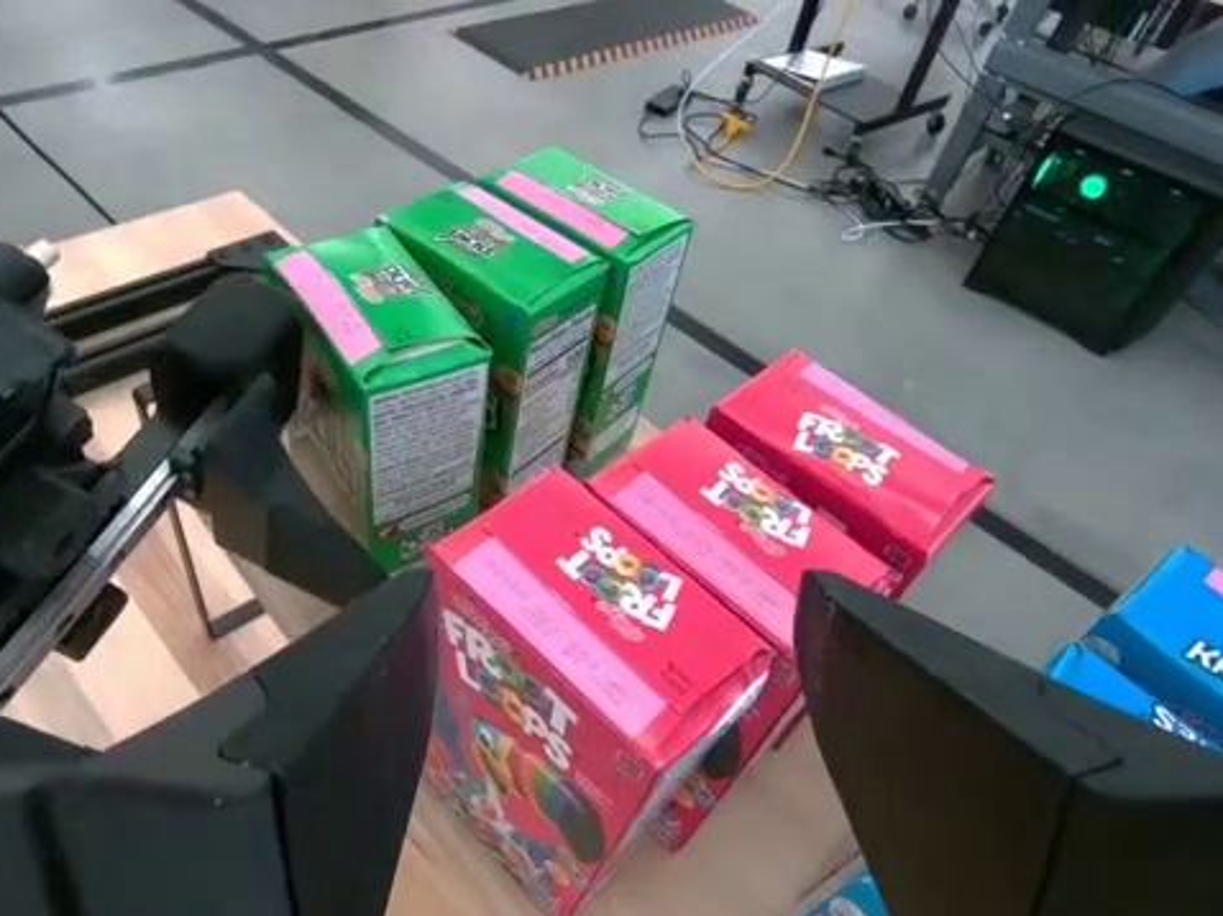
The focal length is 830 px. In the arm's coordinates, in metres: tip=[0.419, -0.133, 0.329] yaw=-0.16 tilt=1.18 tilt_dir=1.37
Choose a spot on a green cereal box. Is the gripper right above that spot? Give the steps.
Green cereal box: pixel (520, 277)
Where the gripper would land: (568, 816)
Gap right in the picture: about -0.014 m
Gap up in the picture: about 0.170 m
Picture right, in the arm's axes = (cos(yaw), sin(yaw)) = (cos(-0.16), sin(-0.16)) = (0.987, -0.159)
Picture up, in the arm's axes = (-sin(yaw), cos(yaw)) = (0.159, 0.987)
Move = gap right * picture right + gap up * picture up = -0.014 * (0.987, -0.159) + 0.170 * (0.159, 0.987) = (0.013, 0.170) m
Target = tip + move = (0.419, -0.133) + (0.013, 0.170) = (0.432, 0.037) m
Length of the move = sqrt(0.013^2 + 0.170^2) = 0.170 m
Lined up (within 0.02 m)? 0.170 >= 0.02, so no
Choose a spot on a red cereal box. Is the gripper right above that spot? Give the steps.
Red cereal box: pixel (720, 515)
Where the gripper would land: (568, 816)
Gap right in the picture: about 0.039 m
Gap up in the picture: about 0.076 m
Picture right, in the arm's axes = (cos(yaw), sin(yaw)) = (cos(-0.16), sin(-0.16)) = (0.987, -0.159)
Picture up, in the arm's axes = (-sin(yaw), cos(yaw)) = (0.159, 0.987)
Move = gap right * picture right + gap up * picture up = 0.039 * (0.987, -0.159) + 0.076 * (0.159, 0.987) = (0.051, 0.069) m
Target = tip + move = (0.419, -0.133) + (0.051, 0.069) = (0.470, -0.064) m
Length of the move = sqrt(0.051^2 + 0.069^2) = 0.086 m
Lined up (within 0.02 m)? 0.086 >= 0.02, so no
